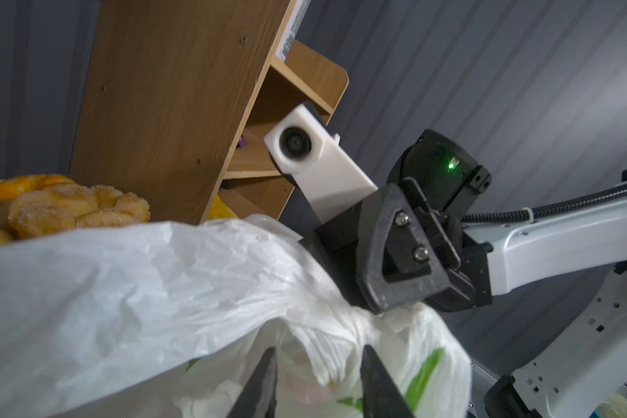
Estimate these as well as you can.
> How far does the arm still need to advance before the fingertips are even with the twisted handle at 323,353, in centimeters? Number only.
0.6
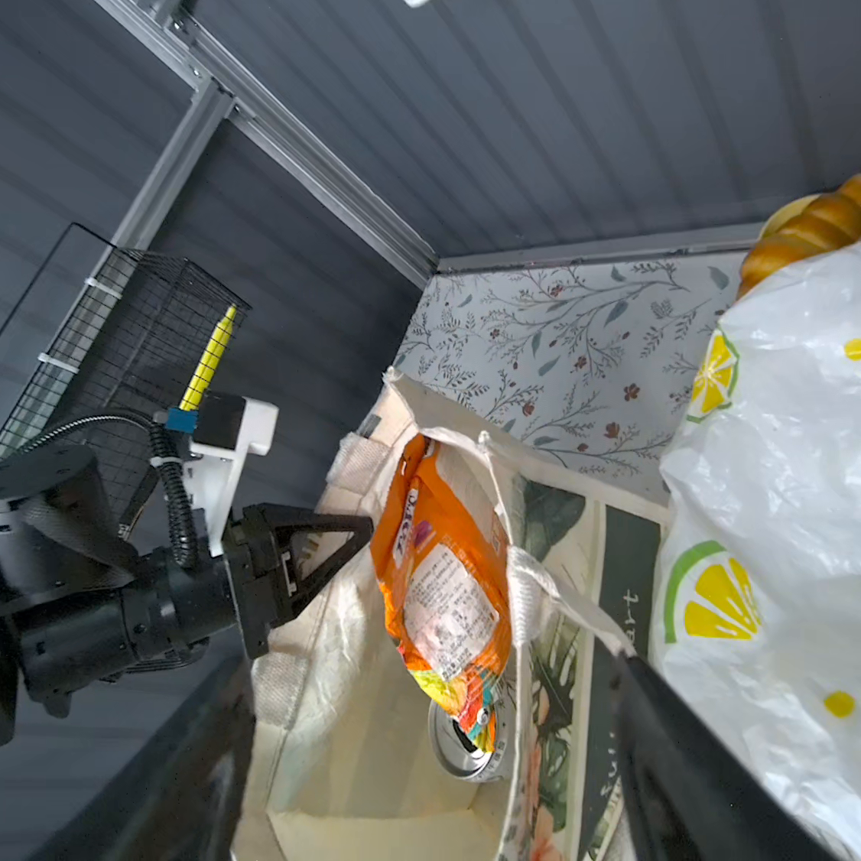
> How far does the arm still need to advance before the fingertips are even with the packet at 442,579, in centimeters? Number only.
14.9
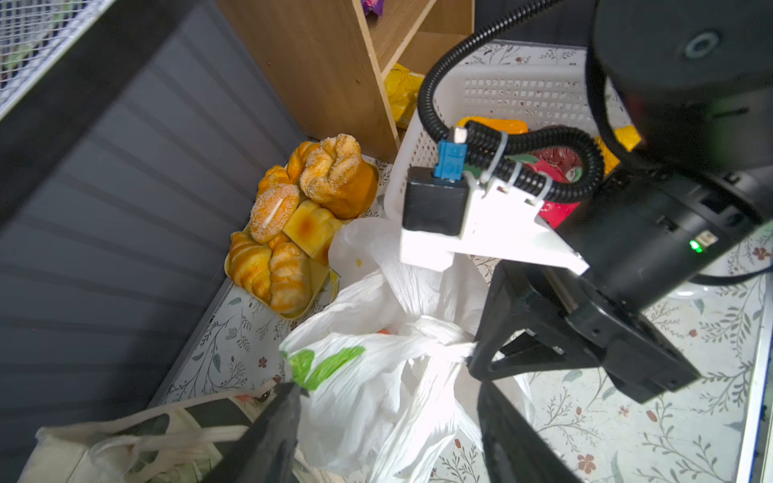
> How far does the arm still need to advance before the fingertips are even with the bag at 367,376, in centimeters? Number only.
4.6
